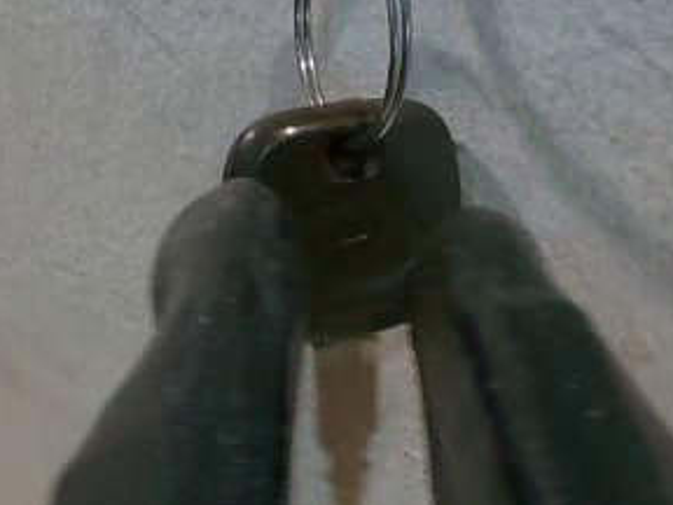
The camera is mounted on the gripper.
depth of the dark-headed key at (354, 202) 4.9 inches
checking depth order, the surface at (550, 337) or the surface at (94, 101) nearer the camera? The surface at (550, 337)
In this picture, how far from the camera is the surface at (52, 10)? 7.2 inches
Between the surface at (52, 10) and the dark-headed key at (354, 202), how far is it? 3.6 inches
